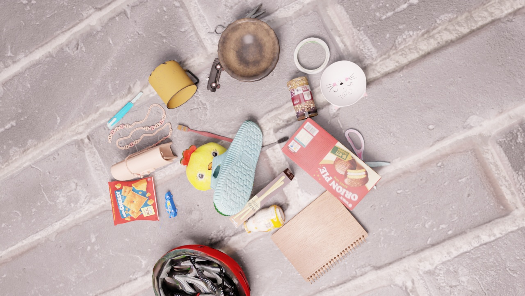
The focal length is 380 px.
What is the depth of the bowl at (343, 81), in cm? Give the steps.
Edges: (343, 60), (343, 107)
Actual size ≈ 12.1 cm
Size in the image = 107 − 60 = 47 px
Depth = focal length × actual size / size in the image = 380 × 12.1 / 47 = 97.8 cm
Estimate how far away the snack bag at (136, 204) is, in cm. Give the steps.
Edges: (111, 203), (156, 198)
Actual size ≈ 13.2 cm
Size in the image = √((156 − 111)² + (203 − 198)²) = 45 px
Depth = focal length × actual size / size in the image = 380 × 13.2 / 45 = 111.5 cm
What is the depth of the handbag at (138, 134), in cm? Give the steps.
Edges: (112, 165), (171, 135)
Actual size ≈ 18.5 cm
Size in the image = √((171 − 112)² + (165 − 135)²) = 66 px
Depth = focal length × actual size / size in the image = 380 × 18.5 / 66 = 106.5 cm
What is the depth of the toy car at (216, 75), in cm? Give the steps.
Edges: (218, 58), (211, 91)
Actual size ≈ 9.4 cm
Size in the image = √((218 − 211)² + (91 − 58)²) = 34 px
Depth = focal length × actual size / size in the image = 380 × 9.4 / 34 = 105.1 cm
